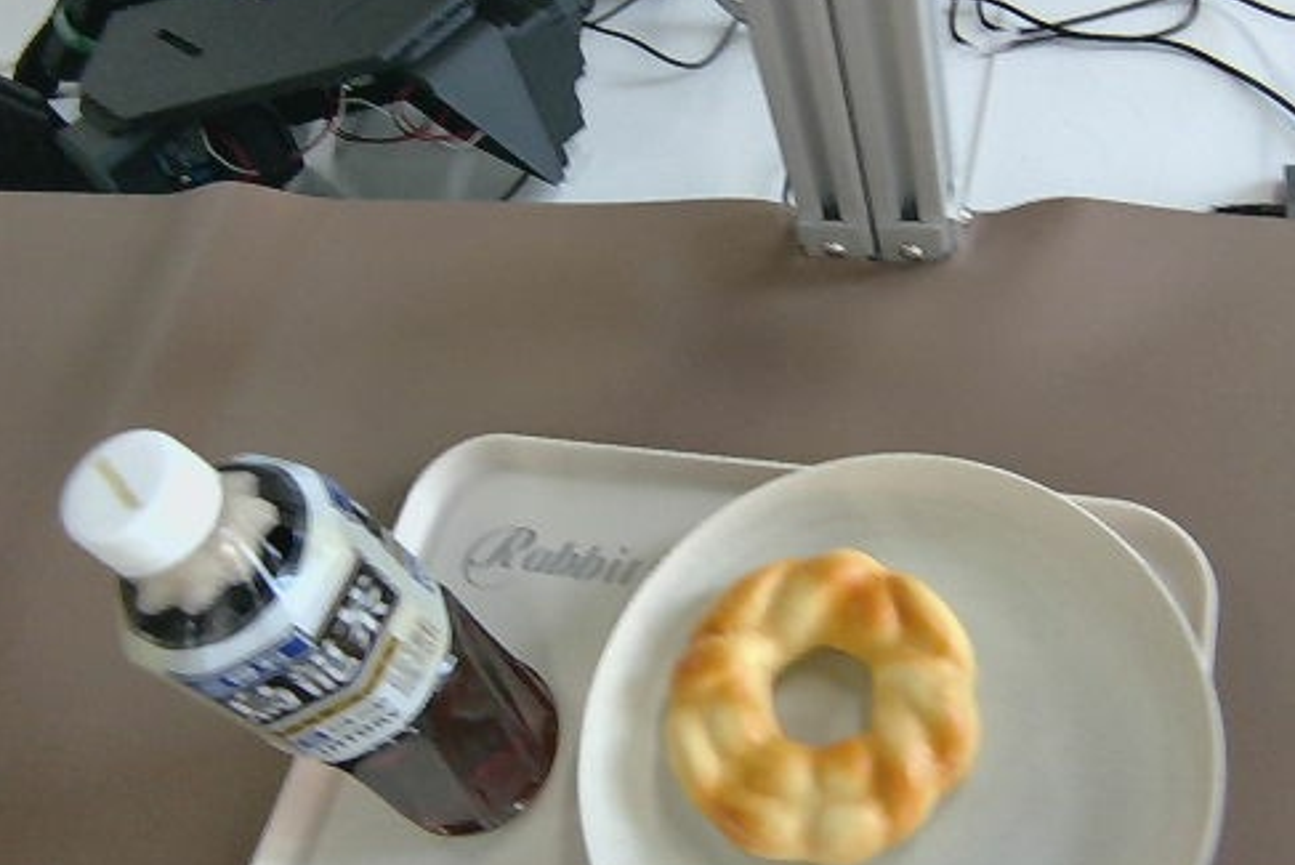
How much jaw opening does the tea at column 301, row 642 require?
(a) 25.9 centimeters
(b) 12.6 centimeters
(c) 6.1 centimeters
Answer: c
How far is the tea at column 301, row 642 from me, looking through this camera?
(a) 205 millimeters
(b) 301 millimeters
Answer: b
